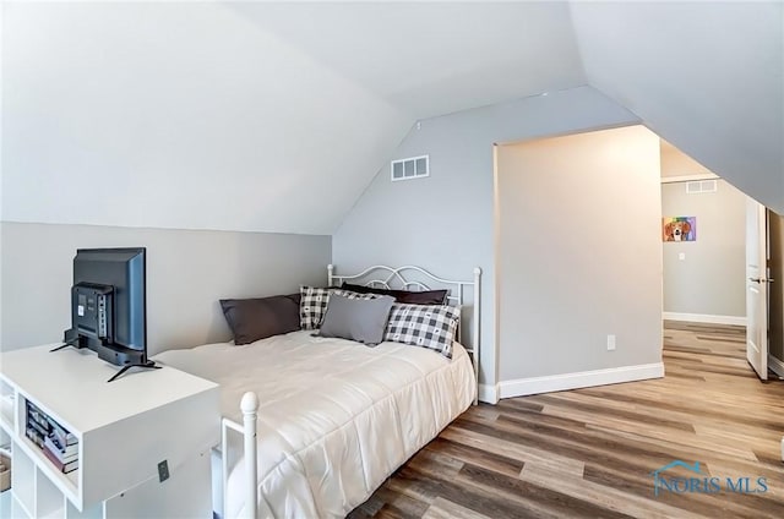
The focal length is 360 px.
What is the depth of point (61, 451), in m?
1.099
